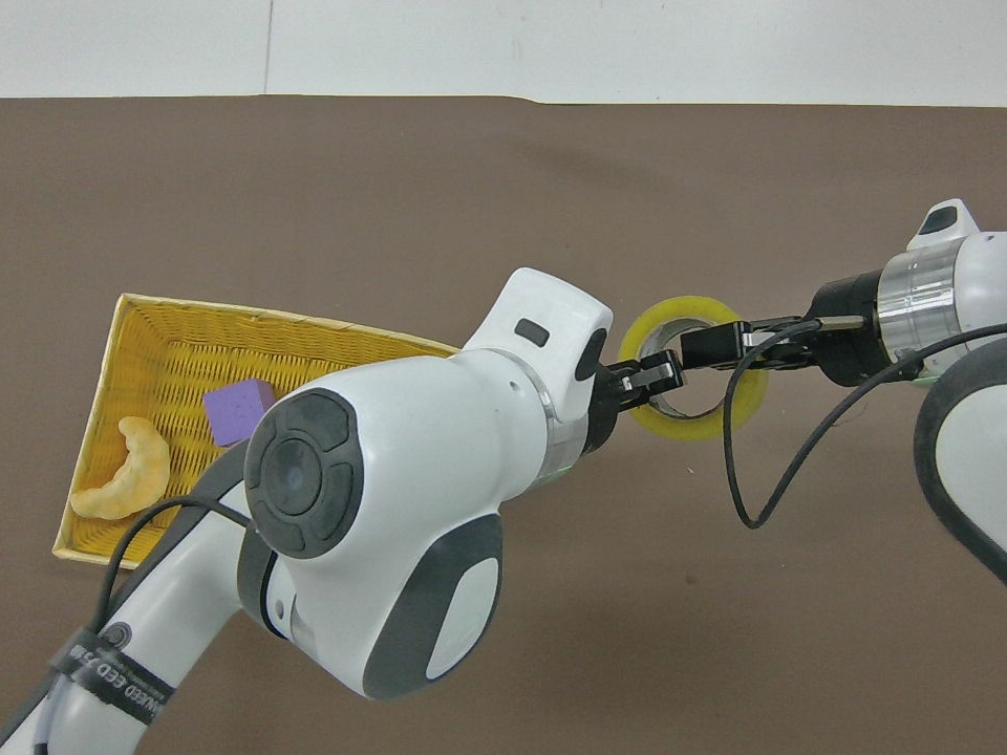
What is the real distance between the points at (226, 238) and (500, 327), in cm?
62.9
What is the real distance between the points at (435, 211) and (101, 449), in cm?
46.9
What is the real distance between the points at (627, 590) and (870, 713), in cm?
31.0
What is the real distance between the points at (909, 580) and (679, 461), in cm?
30.6
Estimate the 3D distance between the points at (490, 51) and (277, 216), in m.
0.348
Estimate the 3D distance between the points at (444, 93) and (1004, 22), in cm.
75.4
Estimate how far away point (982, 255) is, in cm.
40.2
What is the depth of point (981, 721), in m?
0.828
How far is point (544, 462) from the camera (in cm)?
40.0
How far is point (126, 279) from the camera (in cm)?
89.0
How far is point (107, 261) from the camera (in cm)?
89.3
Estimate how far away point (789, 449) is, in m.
0.865
